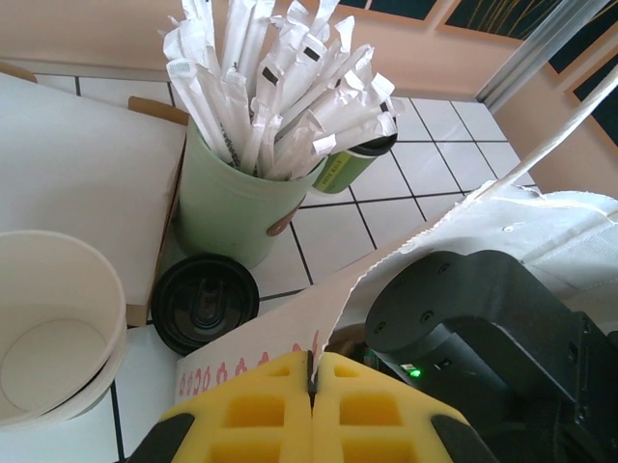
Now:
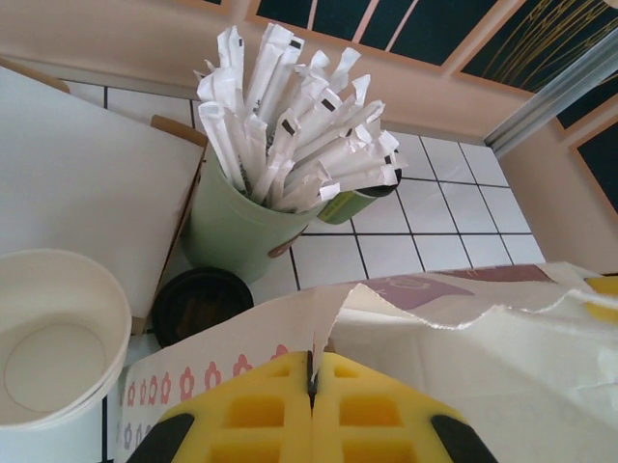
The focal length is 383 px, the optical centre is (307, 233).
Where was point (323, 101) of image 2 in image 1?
[305, 50]
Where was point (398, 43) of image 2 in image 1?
[376, 1]
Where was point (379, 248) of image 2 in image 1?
[383, 215]
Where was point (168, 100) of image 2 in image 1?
[143, 86]
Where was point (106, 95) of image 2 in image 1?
[78, 84]
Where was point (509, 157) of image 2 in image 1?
[504, 111]
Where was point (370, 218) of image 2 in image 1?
[369, 184]
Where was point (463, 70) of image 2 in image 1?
[447, 23]
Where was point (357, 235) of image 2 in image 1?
[359, 203]
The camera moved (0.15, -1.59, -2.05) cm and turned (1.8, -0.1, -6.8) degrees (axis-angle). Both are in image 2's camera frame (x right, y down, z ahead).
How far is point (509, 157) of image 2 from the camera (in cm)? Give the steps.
In image 1: (504, 111)
Lens distortion: small
With the camera's turn undone = (504, 111) rotated by (-1.8, 0.1, 6.8) degrees = (515, 148)
Shift in y = 148 - 157 = -9 px, too small to triangulate
Depth by eye ≈ 80.3 cm
